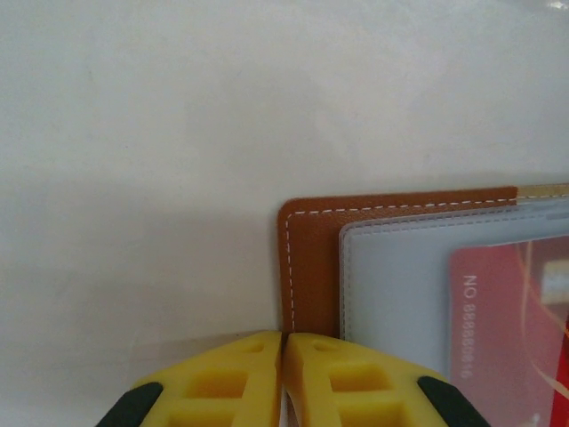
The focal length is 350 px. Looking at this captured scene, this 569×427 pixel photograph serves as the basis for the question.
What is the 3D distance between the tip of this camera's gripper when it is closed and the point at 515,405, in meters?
0.065

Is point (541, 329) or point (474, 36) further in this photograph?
point (541, 329)

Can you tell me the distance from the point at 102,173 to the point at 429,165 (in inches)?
2.69

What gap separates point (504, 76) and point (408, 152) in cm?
2.5

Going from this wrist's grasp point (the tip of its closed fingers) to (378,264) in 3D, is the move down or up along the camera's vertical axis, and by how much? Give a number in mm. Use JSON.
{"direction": "up", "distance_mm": 23}

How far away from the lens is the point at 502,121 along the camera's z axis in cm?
7.4

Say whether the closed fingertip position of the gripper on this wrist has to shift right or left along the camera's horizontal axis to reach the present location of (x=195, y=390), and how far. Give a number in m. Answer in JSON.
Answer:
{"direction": "left", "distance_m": 0.018}

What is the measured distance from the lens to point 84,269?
0.247 feet

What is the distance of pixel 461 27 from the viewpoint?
0.224ft

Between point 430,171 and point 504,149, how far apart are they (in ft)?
0.056

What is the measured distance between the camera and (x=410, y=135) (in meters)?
0.073

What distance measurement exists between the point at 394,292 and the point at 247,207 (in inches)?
1.56

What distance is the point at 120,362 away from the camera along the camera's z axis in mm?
82

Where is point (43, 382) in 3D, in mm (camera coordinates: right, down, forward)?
(-57, 40, 82)

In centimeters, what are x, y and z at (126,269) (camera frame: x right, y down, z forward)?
(-3.5, 1.2, 7.6)

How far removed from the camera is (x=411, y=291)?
82 mm

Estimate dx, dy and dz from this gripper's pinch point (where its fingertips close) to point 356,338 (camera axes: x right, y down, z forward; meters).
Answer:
(0.016, -0.005, -0.010)

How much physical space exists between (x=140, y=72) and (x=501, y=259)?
9.0 cm

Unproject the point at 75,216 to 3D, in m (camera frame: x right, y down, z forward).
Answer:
(-0.044, 0.001, 0.072)

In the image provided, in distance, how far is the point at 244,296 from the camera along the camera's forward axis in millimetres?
80

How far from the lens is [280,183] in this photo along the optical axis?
0.074 meters

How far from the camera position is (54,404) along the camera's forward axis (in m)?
0.084

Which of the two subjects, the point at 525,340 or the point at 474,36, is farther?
the point at 525,340

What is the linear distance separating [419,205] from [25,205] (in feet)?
0.272

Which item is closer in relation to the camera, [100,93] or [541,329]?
[100,93]
